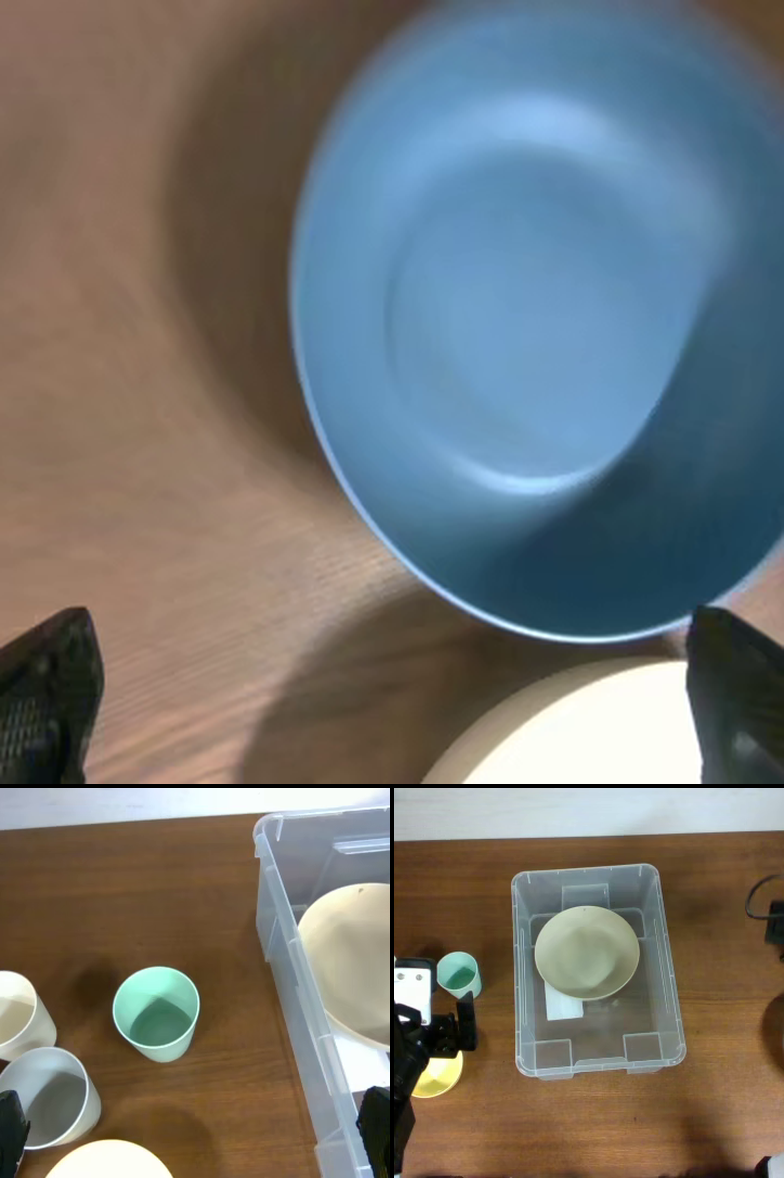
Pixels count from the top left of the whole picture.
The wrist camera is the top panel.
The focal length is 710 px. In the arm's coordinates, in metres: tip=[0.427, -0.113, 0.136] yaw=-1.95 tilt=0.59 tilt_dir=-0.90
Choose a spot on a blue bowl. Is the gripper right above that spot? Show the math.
Blue bowl: at (571, 327)
Going straight down, the gripper lands at: (240, 526)
Gap right in the image: about 0.126 m
Gap up in the image: about 0.072 m
Image right, in the arm's axes = (cos(yaw), sin(yaw)) = (cos(-1.95), sin(-1.95)) = (-0.370, -0.929)
Image up, in the arm's axes = (-sin(yaw), cos(yaw)) = (0.929, -0.370)
Move = gap right * image right + gap up * image up = 0.126 * (-0.370, -0.929) + 0.072 * (0.929, -0.370) = (0.020, -0.144) m
New position = tip + move = (0.427, -0.113) + (0.020, -0.144) = (0.447, -0.257) m
Length of the move = sqrt(0.020^2 + (-0.144)^2) = 0.145 m
Lined up (within 0.02 m)? 0.145 >= 0.02, so no
